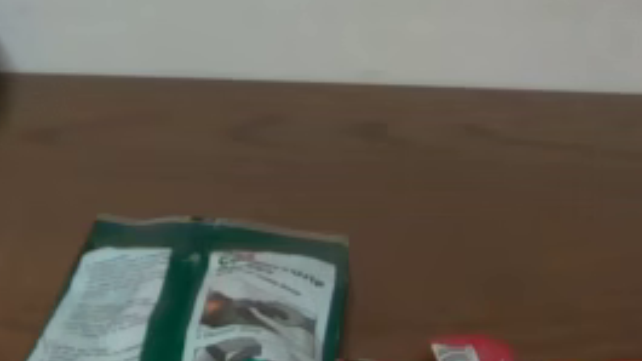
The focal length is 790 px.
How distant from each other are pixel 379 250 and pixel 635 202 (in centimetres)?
17.8

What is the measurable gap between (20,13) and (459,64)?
34.1 cm

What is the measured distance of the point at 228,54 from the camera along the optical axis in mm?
610

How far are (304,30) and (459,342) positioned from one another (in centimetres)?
34.0

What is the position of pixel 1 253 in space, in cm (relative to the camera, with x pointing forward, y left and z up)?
(39.8, 16.9, -3.8)

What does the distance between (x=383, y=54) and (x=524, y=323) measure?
0.944 feet

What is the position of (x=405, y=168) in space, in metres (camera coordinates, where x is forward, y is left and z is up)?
(0.517, -0.053, 0.008)

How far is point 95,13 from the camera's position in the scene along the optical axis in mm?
582

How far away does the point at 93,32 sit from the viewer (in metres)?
0.590

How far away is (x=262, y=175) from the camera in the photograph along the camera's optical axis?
19.44 inches

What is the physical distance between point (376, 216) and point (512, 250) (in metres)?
0.077

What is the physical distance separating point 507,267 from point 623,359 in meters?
0.076

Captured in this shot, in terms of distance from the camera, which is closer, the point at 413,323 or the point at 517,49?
the point at 413,323

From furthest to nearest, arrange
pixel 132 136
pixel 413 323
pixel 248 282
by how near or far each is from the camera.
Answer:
pixel 132 136, pixel 413 323, pixel 248 282

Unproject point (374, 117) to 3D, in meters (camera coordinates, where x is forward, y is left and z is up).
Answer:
(0.582, -0.037, 0.046)

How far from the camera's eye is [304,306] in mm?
345

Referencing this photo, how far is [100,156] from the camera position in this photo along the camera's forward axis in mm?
498

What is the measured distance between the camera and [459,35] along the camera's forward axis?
62.1cm

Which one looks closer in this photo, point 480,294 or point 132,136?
point 480,294

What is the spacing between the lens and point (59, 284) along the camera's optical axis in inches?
15.00

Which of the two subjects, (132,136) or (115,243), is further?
(132,136)

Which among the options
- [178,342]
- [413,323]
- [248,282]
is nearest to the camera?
[178,342]

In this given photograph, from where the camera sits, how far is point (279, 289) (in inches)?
13.71
